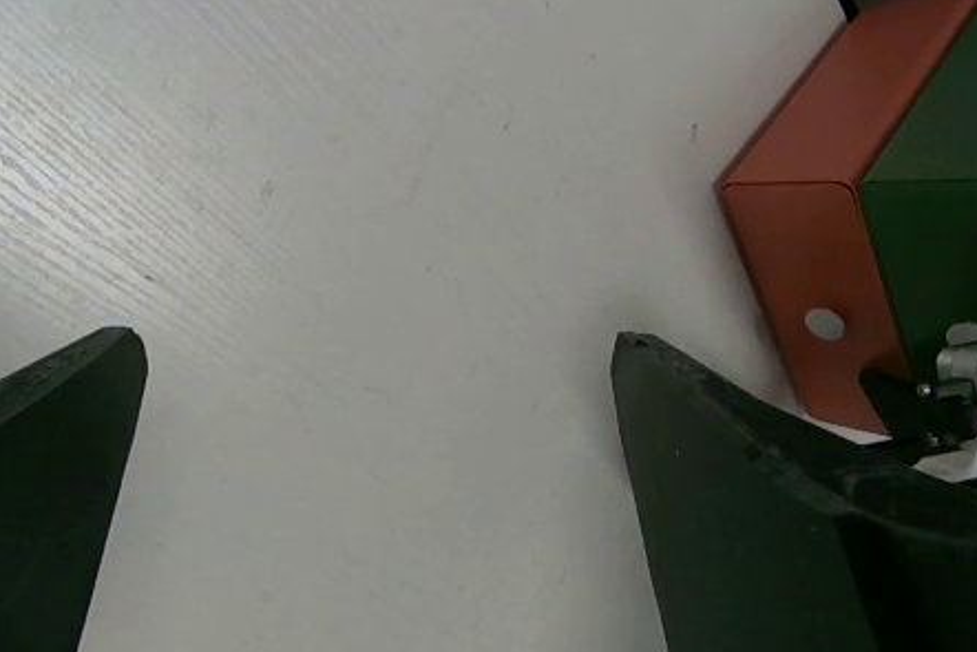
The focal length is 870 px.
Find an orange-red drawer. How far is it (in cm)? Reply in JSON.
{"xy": [792, 188], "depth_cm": 43.4}
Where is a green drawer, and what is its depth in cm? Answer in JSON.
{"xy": [949, 188], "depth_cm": 38.1}
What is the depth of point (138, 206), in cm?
27.5
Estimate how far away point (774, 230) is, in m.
0.459
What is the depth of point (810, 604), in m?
0.077
